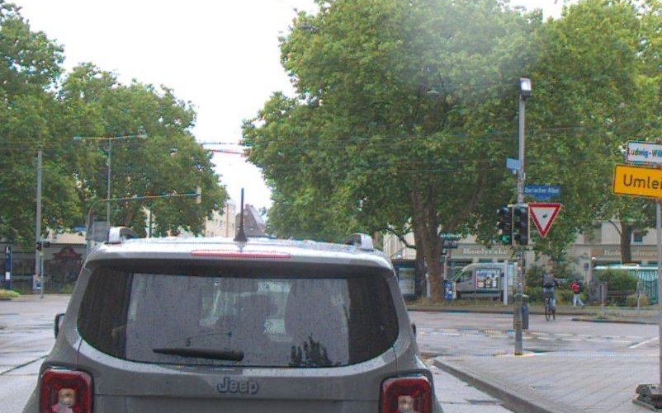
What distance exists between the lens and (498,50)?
225 ft

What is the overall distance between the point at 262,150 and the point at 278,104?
14.8 ft

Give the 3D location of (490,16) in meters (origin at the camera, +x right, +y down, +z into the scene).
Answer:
(8.76, -9.90, 73.57)

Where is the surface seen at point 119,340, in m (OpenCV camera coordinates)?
(-0.80, 0.48, 4.99)

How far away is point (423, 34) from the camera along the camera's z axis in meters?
70.7

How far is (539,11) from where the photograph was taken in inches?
2759

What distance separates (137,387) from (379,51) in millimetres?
67585

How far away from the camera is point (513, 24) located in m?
70.4

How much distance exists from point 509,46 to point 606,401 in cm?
5450

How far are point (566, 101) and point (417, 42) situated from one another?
8393mm

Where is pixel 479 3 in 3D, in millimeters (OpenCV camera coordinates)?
(8588, -11204, 77939)

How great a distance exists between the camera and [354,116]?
72097 mm

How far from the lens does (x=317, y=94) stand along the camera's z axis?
7857 cm

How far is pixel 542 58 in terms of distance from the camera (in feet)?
229

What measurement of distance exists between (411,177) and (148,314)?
239ft

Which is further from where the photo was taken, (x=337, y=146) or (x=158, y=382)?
(x=337, y=146)

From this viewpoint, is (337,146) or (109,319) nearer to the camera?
(109,319)

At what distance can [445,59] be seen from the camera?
6931 cm

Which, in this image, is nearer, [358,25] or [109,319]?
[109,319]

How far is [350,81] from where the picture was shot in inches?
2779

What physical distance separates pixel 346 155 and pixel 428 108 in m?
9.43
